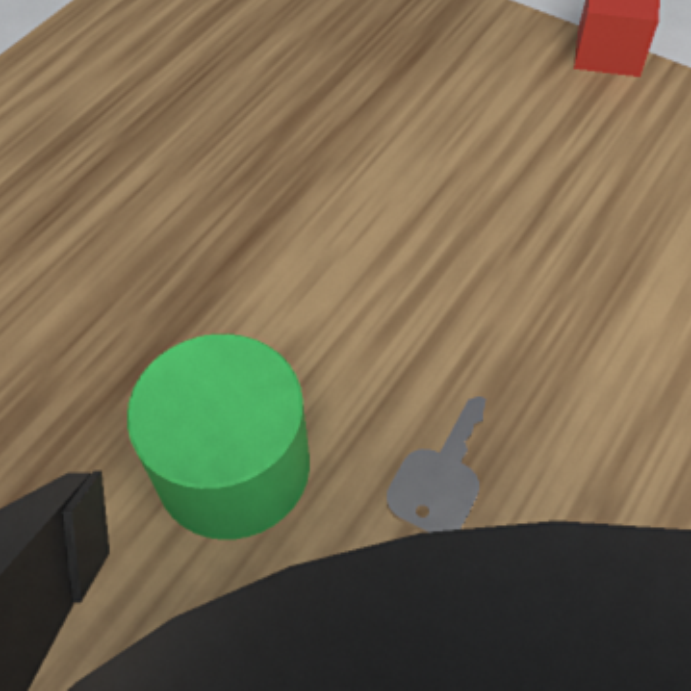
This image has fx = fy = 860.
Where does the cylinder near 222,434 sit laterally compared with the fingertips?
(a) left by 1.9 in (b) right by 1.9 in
(a)
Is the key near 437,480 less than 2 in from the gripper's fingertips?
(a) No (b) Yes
(a)
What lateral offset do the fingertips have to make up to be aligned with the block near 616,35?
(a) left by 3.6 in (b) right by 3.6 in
(b)
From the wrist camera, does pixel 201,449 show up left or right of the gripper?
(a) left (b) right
(a)
